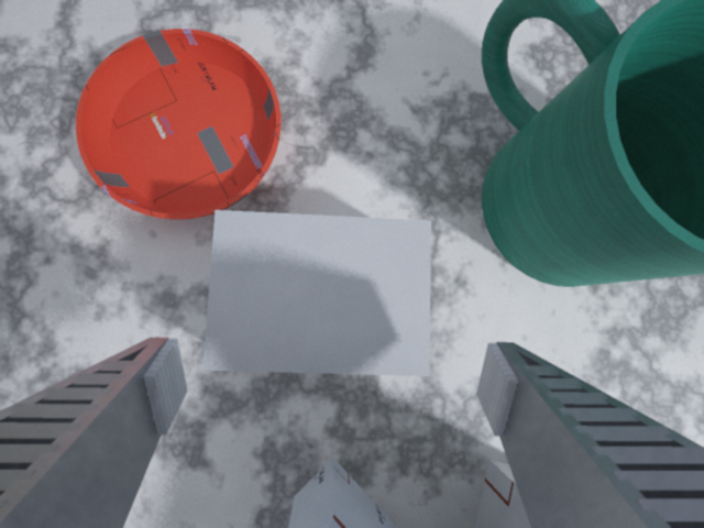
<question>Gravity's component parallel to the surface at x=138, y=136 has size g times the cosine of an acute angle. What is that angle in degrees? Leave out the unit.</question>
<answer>90</answer>
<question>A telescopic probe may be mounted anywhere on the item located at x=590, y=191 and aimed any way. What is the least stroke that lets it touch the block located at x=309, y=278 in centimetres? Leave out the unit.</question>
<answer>4</answer>
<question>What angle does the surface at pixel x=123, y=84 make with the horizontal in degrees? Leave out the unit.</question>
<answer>60</answer>
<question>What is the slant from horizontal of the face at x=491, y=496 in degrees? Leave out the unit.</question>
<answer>90</answer>
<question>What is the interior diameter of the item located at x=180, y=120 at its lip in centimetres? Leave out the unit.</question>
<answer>8</answer>
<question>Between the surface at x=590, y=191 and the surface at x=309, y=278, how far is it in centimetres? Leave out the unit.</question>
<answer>9</answer>
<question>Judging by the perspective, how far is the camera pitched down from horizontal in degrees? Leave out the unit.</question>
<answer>82</answer>
